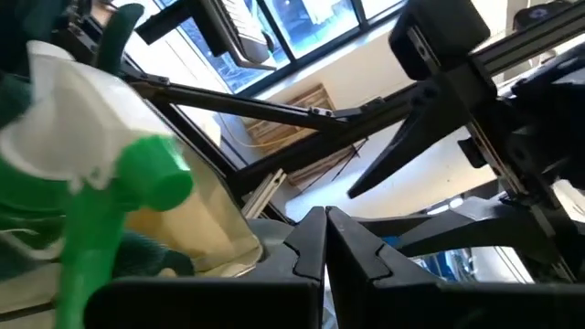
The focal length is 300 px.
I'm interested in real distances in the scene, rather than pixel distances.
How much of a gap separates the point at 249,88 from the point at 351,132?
3204 mm

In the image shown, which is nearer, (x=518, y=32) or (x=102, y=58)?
(x=102, y=58)

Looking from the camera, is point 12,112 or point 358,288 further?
point 12,112

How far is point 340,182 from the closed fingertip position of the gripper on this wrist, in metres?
3.514

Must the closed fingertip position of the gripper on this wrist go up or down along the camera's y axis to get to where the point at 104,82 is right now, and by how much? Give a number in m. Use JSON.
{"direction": "up", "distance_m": 0.045}

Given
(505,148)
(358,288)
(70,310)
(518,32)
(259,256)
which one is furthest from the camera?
(518,32)

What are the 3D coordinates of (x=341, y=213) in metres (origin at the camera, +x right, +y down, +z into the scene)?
(0.015, 0.015, 0.098)

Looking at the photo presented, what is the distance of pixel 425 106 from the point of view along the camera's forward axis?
0.158 meters

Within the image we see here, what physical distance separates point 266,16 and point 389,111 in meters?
3.066

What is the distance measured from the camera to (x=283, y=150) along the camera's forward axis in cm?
47.5

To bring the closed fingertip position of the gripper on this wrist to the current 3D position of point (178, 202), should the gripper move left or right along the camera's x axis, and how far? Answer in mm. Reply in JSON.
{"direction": "left", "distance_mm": 39}

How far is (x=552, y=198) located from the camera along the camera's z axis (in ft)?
0.496

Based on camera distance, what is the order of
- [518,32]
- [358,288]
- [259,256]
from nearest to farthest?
[358,288] < [259,256] < [518,32]

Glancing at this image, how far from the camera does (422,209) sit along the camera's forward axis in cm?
324.1

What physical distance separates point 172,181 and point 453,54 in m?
0.149

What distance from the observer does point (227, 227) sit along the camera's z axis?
205 mm

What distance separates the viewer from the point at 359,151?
3.702 m

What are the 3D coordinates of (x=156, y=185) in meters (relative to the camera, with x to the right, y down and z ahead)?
(-0.032, 0.004, 0.069)

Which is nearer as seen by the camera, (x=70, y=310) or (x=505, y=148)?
(x=70, y=310)

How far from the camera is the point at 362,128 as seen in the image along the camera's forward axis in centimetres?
44.8

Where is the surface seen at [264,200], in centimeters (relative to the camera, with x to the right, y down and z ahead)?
(-4.8, 5.2, 46.8)

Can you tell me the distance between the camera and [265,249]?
0.200 m

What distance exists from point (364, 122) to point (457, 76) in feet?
0.962

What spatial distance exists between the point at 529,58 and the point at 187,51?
300.8 cm

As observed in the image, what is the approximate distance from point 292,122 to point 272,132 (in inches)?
125.58

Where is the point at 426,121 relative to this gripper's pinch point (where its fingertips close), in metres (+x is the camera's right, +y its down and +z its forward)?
(0.060, -0.044, 0.047)

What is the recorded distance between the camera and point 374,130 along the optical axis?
44.8 centimetres
